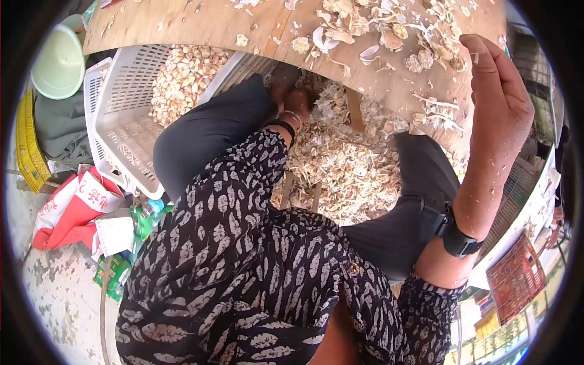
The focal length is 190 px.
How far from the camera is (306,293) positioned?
0.139 meters

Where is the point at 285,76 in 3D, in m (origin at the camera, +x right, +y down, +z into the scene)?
(-0.021, -0.334, 0.501)

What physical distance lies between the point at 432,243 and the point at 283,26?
0.324 meters

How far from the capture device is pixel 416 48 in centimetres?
13.2

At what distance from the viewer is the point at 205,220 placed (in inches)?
5.65

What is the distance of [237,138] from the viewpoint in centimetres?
29.3

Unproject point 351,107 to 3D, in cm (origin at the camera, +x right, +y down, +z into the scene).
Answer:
(11.9, -15.9, 33.9)

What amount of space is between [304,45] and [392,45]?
0.097m

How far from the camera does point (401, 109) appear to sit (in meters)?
0.178

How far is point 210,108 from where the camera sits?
0.298 m

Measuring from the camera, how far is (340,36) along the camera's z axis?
141mm

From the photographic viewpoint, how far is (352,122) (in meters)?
0.355

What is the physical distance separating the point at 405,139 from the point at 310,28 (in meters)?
0.354

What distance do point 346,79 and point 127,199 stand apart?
1128mm

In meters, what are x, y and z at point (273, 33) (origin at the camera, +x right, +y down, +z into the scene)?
(-0.021, -0.166, 0.153)

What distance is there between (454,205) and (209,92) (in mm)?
408

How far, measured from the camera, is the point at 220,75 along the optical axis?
0.272 m
